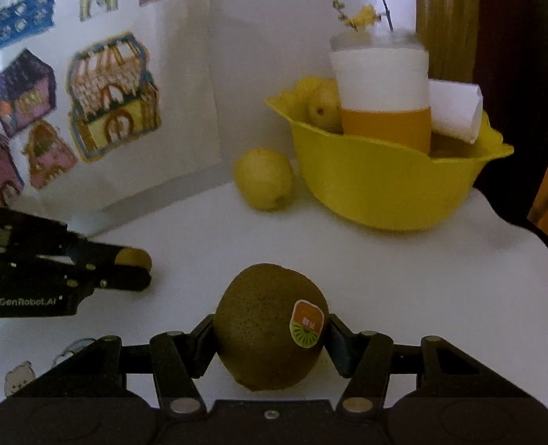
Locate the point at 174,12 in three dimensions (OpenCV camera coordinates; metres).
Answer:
(-0.084, -0.184, 0.196)

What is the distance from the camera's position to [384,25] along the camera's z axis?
9.03 inches

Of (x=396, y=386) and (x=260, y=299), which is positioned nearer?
(x=260, y=299)

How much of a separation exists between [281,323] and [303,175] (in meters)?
0.18

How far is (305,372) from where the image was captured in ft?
0.37

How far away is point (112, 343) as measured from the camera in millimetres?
76

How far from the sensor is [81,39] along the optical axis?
0.16 meters

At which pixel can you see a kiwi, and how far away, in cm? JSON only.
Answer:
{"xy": [268, 326], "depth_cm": 10.9}

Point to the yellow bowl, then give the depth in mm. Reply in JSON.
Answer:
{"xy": [382, 184], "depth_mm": 193}

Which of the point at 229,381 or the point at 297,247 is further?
the point at 297,247

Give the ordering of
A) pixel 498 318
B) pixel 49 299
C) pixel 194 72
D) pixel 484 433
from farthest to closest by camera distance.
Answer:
pixel 194 72
pixel 498 318
pixel 49 299
pixel 484 433

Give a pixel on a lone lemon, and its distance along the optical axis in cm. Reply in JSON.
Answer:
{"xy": [264, 177], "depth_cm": 25.2}

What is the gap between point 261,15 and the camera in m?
0.24

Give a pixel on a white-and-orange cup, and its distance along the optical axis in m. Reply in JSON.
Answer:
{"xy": [382, 101], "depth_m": 0.195}

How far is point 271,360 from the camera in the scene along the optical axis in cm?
10.5

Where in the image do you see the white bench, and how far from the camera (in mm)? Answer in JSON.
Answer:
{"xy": [405, 286], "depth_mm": 199}

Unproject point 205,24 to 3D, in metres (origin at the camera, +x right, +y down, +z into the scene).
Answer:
(-0.061, -0.181, 0.216)

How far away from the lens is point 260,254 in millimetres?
234

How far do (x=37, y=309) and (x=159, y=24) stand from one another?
0.23 meters

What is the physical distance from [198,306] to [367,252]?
5.46 inches

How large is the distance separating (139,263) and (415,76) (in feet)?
0.81

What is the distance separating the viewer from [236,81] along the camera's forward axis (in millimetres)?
264
